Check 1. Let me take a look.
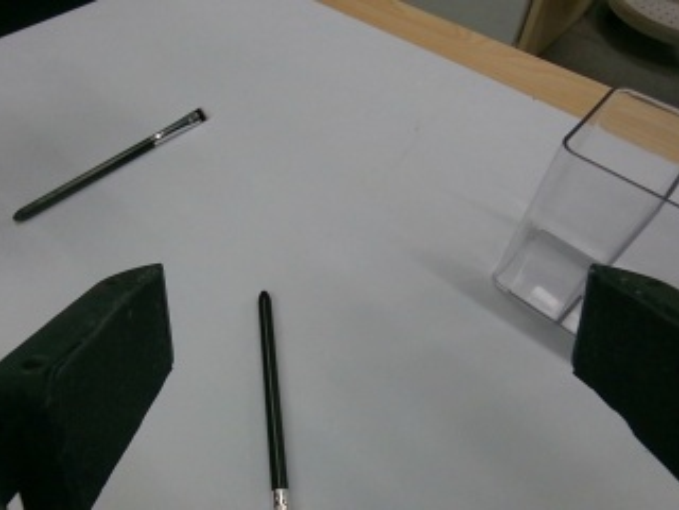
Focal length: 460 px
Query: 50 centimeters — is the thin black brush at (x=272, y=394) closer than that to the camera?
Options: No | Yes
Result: Yes
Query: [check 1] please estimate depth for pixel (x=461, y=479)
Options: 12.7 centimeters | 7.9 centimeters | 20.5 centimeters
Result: 20.5 centimeters
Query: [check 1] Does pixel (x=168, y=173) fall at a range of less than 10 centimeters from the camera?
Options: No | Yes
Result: No
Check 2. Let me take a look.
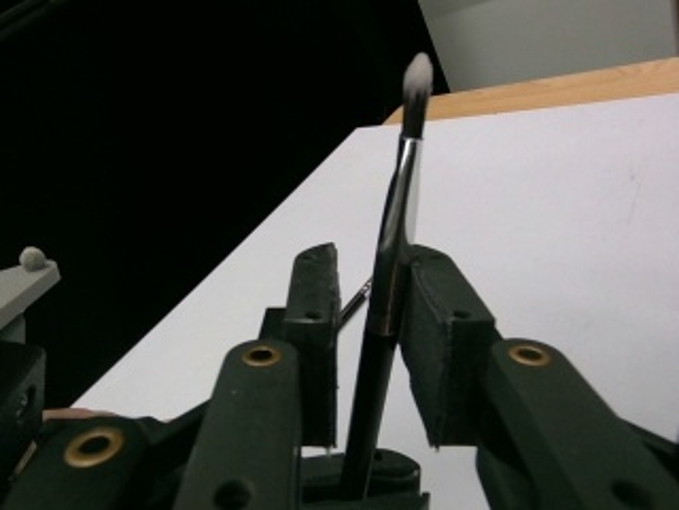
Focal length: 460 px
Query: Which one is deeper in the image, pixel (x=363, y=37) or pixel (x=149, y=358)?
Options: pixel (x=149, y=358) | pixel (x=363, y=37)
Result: pixel (x=363, y=37)
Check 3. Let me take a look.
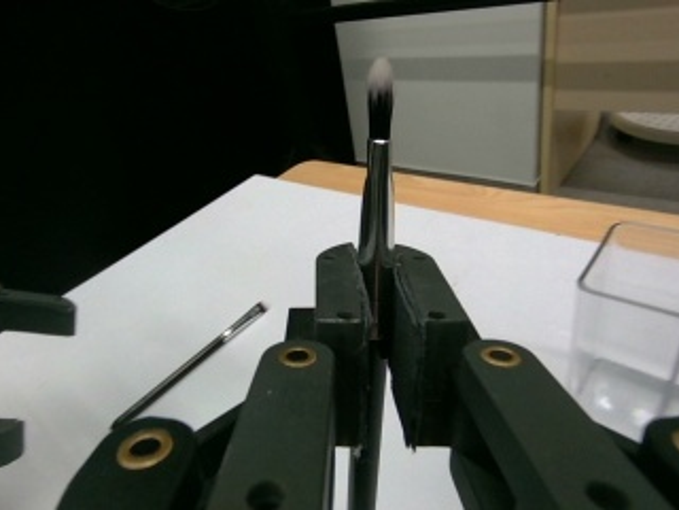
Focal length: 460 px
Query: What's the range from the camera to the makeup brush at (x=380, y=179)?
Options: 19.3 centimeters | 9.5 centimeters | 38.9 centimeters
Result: 9.5 centimeters
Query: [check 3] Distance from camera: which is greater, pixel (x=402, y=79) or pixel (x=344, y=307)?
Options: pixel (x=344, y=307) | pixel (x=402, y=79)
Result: pixel (x=402, y=79)
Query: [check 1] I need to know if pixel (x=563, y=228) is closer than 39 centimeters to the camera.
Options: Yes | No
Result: Yes
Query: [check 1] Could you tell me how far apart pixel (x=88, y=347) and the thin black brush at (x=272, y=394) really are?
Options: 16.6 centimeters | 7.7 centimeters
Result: 16.6 centimeters
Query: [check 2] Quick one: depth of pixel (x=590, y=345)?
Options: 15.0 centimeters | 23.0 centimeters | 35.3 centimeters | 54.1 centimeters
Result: 23.0 centimeters
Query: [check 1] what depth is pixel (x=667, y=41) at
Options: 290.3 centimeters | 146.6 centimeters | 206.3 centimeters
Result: 146.6 centimeters
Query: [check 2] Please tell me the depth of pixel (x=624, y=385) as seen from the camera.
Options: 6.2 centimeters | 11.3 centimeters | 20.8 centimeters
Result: 20.8 centimeters
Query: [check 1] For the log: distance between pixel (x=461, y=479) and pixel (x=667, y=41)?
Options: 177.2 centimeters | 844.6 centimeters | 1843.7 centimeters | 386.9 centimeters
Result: 177.2 centimeters
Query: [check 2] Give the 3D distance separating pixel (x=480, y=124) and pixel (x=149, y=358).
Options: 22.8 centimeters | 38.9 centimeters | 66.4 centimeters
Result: 38.9 centimeters
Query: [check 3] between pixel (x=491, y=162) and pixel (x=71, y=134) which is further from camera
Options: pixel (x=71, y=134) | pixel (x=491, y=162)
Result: pixel (x=491, y=162)
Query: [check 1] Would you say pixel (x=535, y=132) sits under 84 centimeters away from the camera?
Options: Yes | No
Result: Yes
